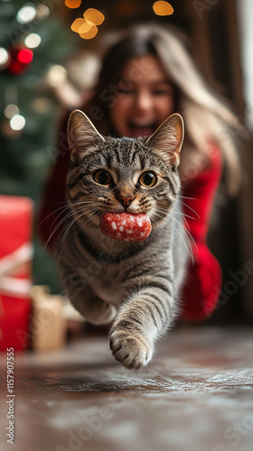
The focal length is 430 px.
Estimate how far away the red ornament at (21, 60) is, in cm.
83.4
